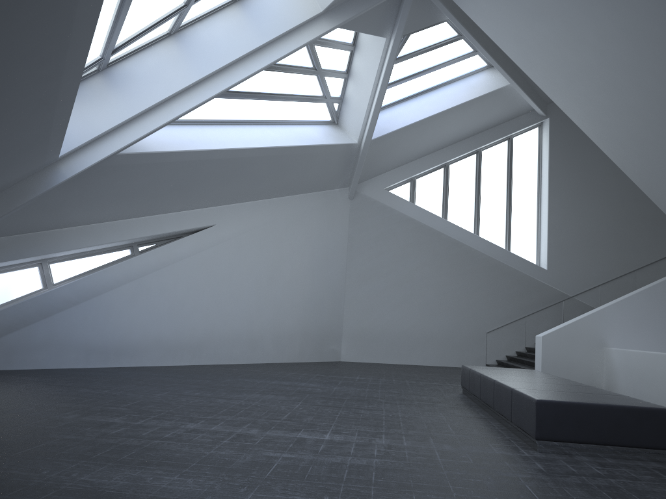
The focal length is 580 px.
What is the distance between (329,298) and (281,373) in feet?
18.8

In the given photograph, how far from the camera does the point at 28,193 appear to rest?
1061 cm

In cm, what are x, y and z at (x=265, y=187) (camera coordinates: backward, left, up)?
(-1648, 192, 177)

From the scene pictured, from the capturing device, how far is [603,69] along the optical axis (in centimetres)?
1117

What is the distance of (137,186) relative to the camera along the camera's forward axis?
1286cm

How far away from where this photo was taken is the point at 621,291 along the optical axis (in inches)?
859

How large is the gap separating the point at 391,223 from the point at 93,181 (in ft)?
36.1

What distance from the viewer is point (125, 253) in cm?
1384

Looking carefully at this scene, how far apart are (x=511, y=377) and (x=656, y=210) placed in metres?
16.9

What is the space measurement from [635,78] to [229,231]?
1009 centimetres

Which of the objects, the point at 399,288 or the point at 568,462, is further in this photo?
the point at 399,288

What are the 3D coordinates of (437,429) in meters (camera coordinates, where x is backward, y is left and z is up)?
(-7.37, -1.33, -2.30)

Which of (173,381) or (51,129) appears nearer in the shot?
(51,129)

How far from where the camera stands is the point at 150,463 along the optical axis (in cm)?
483

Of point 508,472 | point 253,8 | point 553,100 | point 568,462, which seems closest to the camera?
point 508,472

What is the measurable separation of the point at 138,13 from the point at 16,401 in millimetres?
6228

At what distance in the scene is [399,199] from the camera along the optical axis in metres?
20.5

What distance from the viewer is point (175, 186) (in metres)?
13.8

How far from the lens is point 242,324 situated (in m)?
15.8

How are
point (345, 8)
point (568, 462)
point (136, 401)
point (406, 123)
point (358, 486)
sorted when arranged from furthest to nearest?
1. point (406, 123)
2. point (345, 8)
3. point (136, 401)
4. point (568, 462)
5. point (358, 486)

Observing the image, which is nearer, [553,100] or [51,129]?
[51,129]

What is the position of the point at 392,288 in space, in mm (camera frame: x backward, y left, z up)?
(-20097, -2074, -1371)

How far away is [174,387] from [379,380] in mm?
5298
